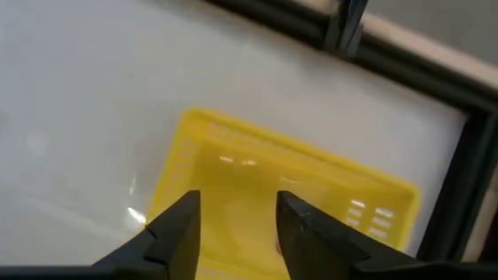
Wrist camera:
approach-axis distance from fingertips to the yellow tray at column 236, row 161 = 10.8cm.
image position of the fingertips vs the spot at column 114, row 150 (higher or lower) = Lower.
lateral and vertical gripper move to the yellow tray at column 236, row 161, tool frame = 0.2cm to the right, 2.2cm down.
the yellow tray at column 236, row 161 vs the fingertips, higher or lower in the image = Higher.
